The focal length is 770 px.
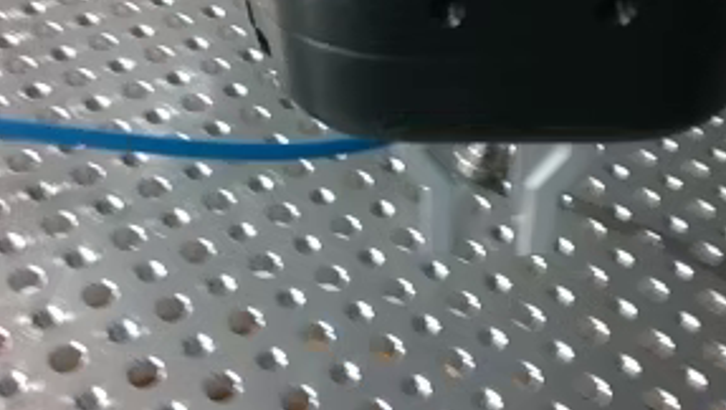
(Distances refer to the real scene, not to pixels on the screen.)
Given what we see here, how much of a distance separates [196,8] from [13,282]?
0.129 meters

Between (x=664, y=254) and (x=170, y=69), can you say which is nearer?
(x=664, y=254)

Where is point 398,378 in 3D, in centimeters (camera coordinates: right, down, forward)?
(1.0, 4.7, 20.9)

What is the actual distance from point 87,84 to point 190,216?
0.222ft

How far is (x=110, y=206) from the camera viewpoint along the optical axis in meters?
0.240

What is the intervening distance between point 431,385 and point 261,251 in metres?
0.064

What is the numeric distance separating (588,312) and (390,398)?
0.067m

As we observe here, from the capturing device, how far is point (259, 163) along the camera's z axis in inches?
9.97

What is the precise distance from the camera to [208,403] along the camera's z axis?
0.201m

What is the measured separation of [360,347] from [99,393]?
6.7cm

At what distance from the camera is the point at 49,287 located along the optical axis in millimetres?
218

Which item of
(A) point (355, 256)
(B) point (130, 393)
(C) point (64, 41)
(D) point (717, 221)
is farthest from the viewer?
(C) point (64, 41)

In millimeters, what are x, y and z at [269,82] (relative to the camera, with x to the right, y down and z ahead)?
(-34, -44, 281)

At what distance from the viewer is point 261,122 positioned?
26.9cm

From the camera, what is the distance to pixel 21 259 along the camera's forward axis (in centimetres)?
22.3

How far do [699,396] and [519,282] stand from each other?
6.0 centimetres

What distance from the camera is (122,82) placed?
0.271 metres

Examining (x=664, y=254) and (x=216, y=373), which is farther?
(x=664, y=254)

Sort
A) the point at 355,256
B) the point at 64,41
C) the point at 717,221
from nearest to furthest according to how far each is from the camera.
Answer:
1. the point at 355,256
2. the point at 717,221
3. the point at 64,41

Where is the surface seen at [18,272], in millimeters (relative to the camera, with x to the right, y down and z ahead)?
(-94, 18, 221)

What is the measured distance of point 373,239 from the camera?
238 mm

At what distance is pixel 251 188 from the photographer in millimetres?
249

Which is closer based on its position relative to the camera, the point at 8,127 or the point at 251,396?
the point at 251,396
